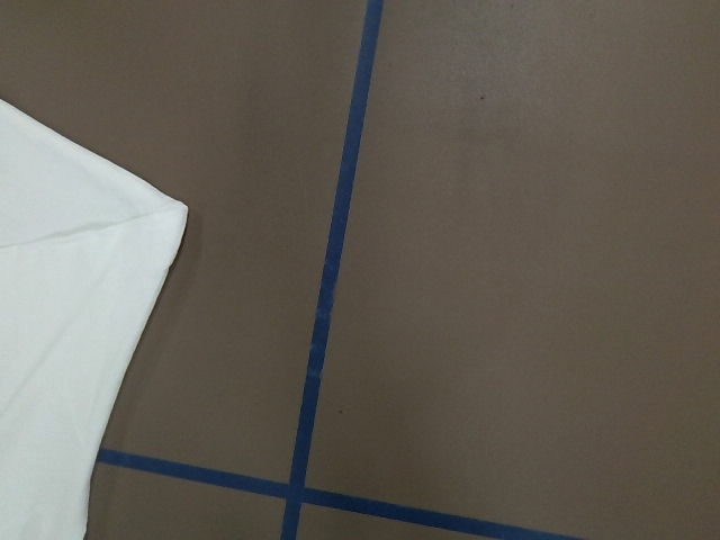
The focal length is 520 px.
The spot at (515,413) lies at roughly 0.321 meters from the camera.
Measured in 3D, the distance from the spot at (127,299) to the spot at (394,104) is 0.211 meters.
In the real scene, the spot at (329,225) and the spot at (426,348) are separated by 0.099 meters, point to point.
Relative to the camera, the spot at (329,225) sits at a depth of 0.330 meters.
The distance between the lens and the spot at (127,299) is 0.335 meters.
